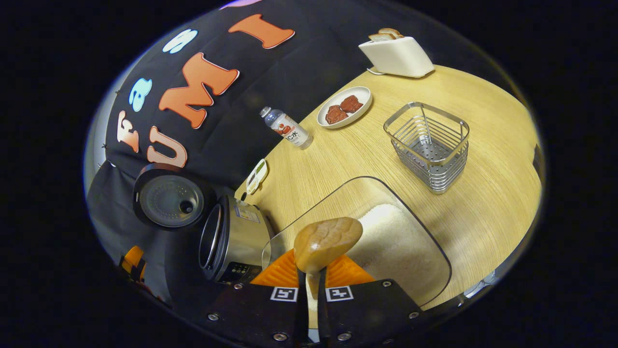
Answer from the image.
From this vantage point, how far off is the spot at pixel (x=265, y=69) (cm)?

It's about 46.8 centimetres away.

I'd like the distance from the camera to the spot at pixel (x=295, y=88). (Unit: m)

That's 0.561 metres.

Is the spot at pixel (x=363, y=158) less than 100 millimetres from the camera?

No

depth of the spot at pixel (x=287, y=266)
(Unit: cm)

The camera is 9.6 centimetres from the spot at pixel (x=287, y=266).

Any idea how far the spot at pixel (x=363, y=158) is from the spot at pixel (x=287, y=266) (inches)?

My estimate is 10.8 inches.

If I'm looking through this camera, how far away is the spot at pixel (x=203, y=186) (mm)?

The camera is 341 millimetres from the spot at pixel (x=203, y=186).

